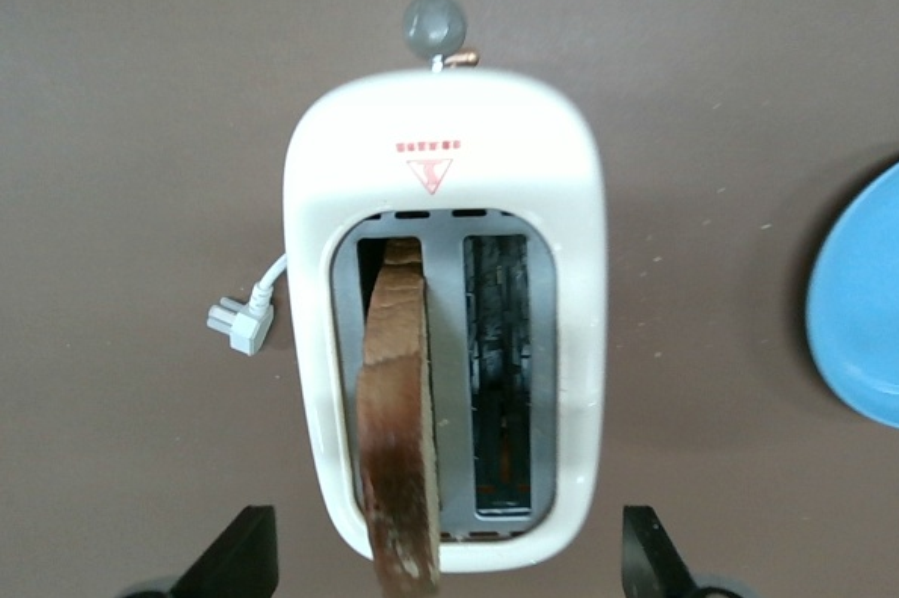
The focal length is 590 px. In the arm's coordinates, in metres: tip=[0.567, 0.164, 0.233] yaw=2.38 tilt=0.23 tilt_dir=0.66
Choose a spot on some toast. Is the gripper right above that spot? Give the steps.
Toast: pixel (399, 411)
Where the gripper would land: (471, 378)
Error right in the image ≈ -0.016 m
Error up in the image ≈ 0.024 m, ignoring height (the point only appears below the landing spot because of the viewpoint)
Image right, in the arm's axes = (cos(yaw), sin(yaw)) = (cos(2.38), sin(2.38)) = (-0.724, 0.690)
Image up, in the arm's axes = (-sin(yaw), cos(yaw)) = (-0.690, -0.724)
Move = error right × image right + error up × image up = -0.016 × (-0.724, 0.690) + 0.024 × (-0.690, -0.724) = (-0.005, -0.028) m
Goal = tip + move = (0.567, 0.164) + (-0.005, -0.028) = (0.562, 0.136) m
Distance to move = √((-0.005)² + (-0.028)²) = 0.028 m
Lined up (within 0.02 m)? 0.028 ≥ 0.02, so no
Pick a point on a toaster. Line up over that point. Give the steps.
Toaster: pixel (447, 126)
Where the gripper would land: (471, 378)
Error right in the image ≈ -0.005 m
Error up in the image ≈ 0.103 m
Image right, in the arm's axes = (cos(yaw), sin(yaw)) = (cos(2.38), sin(2.38)) = (-0.724, 0.690)
Image up, in the arm's axes = (-sin(yaw), cos(yaw)) = (-0.690, -0.724)
Move = error right × image right + error up × image up = -0.005 × (-0.724, 0.690) + 0.103 × (-0.690, -0.724) = (-0.067, -0.078) m
Goal = tip + move = (0.567, 0.164) + (-0.067, -0.078) = (0.500, 0.086) m
Distance to move = √((-0.067)² + (-0.078)²) = 0.103 m
Lined up to begin with (within 0.02 m)? 0.103 ≥ 0.02, so no
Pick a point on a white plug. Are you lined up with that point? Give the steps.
White plug: pixel (239, 325)
Where the gripper would land: (471, 378)
Error right in the image ≈ -0.160 m
Error up in the image ≈ -0.024 m, ignoring height (the point only appears above the landing spot because of the viewpoint)
Image right, in the arm's axes = (cos(yaw), sin(yaw)) = (cos(2.38), sin(2.38)) = (-0.724, 0.690)
Image up, in the arm's axes = (-sin(yaw), cos(yaw)) = (-0.690, -0.724)
Move = error right × image right + error up × image up = -0.160 × (-0.724, 0.690) + (-0.024) × (-0.690, -0.724) = (0.132, -0.093) m
Goal = tip + move = (0.567, 0.164) + (0.132, -0.093) = (0.699, 0.071) m
Distance to move = √(0.132² + (-0.093)²) = 0.161 m
Lined up (within 0.02 m)? 0.161 ≥ 0.02, so no
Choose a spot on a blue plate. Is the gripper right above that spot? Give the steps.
Blue plate: pixel (895, 290)
Where the gripper would land: (471, 378)
Error right in the image ≈ 0.273 m
Error up in the image ≈ -0.011 m, ignoring height (the point only appears above the landing spot because of the viewpoint)
Image right, in the arm's axes = (cos(yaw), sin(yaw)) = (cos(2.38), sin(2.38)) = (-0.724, 0.690)
Image up, in the arm's axes = (-sin(yaw), cos(yaw)) = (-0.690, -0.724)
Move = error right × image right + error up × image up = 0.273 × (-0.724, 0.690) + (-0.011) × (-0.690, -0.724) = (-0.190, 0.196) m
Goal = tip + move = (0.567, 0.164) + (-0.190, 0.196) = (0.377, 0.360) m
Distance to move = √((-0.190)² + 0.196²) = 0.273 m
Lined up (within 0.02 m)? 0.273 ≥ 0.02, so no
